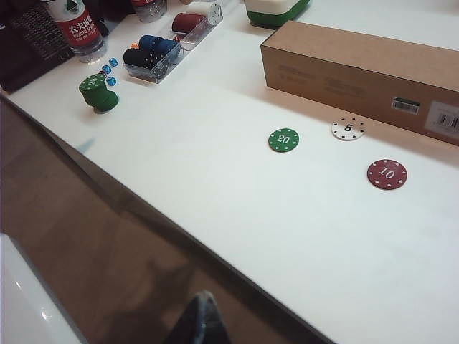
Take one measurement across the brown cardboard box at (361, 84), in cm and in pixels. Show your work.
Physical size ≈ 9.2 cm
Edges: (356, 113), (370, 35)
Size in the image = √((370 - 356)² + (113 - 35)²) = 79 px
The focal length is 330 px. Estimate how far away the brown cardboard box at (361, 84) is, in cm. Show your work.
Distance from the camera = focal length · physical size / size in the image = 330 · 9.2 / 79 = 38.4 cm
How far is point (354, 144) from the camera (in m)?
0.384
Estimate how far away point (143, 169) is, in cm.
44.0
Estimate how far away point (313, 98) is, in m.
0.440
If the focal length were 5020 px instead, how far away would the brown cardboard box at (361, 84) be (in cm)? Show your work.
Distance from the camera = focal length · physical size / size in the image = 5020 · 9.2 / 79 = 584.6 cm
